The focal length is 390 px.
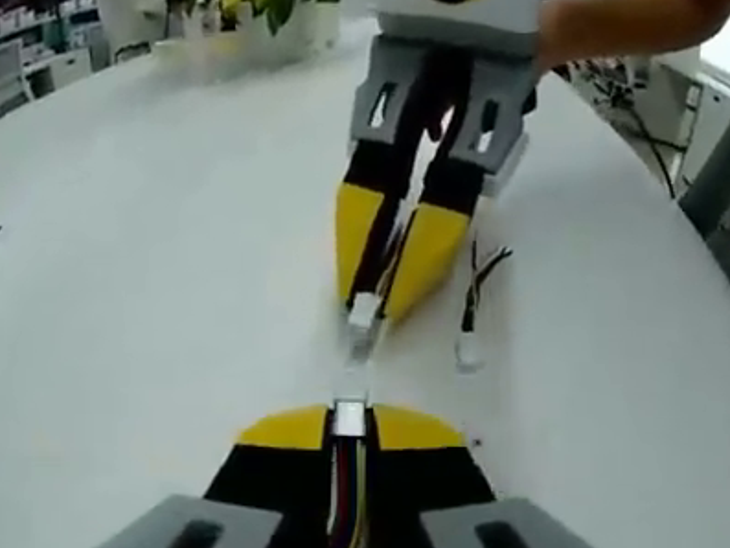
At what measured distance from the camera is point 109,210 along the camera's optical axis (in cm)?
25.2

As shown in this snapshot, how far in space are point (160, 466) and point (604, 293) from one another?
23.7 cm

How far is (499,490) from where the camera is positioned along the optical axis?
120mm

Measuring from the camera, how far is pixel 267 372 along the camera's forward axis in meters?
0.16

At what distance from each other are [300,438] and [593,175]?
1.136 feet

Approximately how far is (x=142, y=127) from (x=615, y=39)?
50.8 centimetres

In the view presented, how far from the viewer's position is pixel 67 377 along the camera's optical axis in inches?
5.59

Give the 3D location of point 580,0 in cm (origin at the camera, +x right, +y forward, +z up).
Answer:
(17.0, 20.8, 20.3)

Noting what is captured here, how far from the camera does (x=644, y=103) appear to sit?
8.822ft

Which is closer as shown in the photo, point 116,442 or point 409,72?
point 116,442

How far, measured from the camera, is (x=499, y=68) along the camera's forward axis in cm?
15.7

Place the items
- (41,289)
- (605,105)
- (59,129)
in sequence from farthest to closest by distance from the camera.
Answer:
1. (605,105)
2. (59,129)
3. (41,289)

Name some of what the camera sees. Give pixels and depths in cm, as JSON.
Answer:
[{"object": "white plug", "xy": [350, 416], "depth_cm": 12.3}, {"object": "white table", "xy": [46, 322], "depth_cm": 16.4}]

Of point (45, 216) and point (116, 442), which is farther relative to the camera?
point (45, 216)

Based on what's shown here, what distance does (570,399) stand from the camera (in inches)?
5.78

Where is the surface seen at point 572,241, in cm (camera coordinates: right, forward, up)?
(13.9, 23.3, 1.8)

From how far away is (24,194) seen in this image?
27.5cm

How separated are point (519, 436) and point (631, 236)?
19.2 cm
